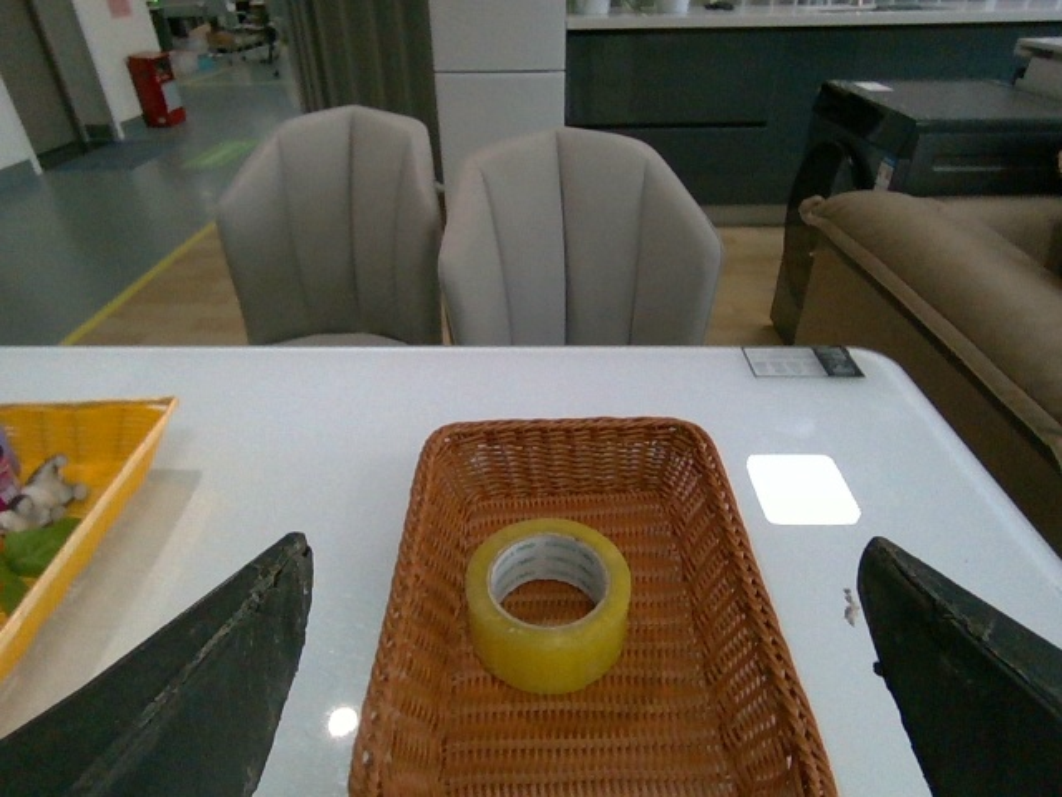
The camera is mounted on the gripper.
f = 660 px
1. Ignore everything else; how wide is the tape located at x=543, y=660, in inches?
4.0 inches
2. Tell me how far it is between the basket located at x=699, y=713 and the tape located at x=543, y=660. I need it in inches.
4.3 inches
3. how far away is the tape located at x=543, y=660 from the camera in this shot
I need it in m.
0.407 metres
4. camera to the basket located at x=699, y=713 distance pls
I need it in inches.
16.5 inches
